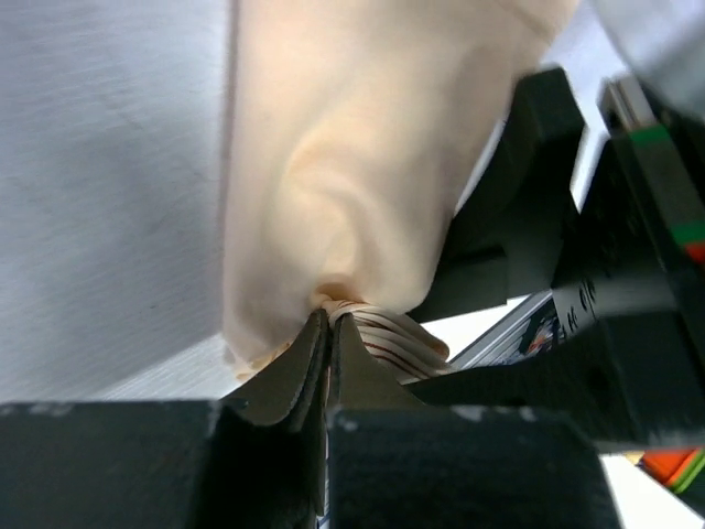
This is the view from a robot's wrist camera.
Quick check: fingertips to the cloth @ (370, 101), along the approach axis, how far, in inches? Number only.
0.9
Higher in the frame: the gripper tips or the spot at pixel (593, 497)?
the gripper tips
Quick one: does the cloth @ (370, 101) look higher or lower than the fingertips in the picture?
higher
